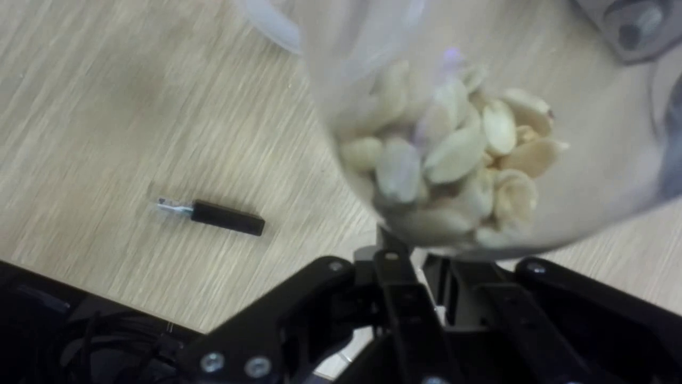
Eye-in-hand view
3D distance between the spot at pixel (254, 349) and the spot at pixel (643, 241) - 37.8 cm.
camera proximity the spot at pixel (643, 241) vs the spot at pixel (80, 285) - The spot at pixel (80, 285).
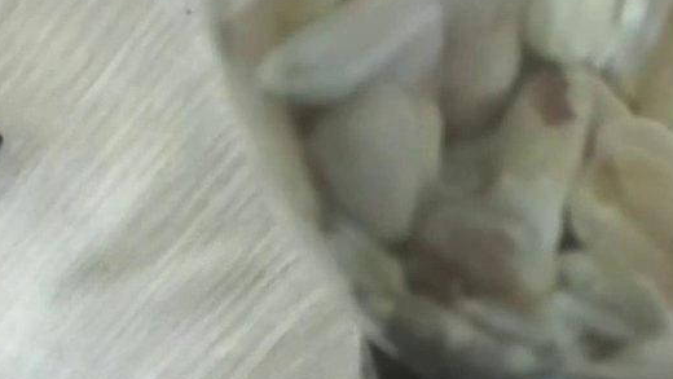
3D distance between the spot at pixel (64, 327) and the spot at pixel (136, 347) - 1.9 cm.
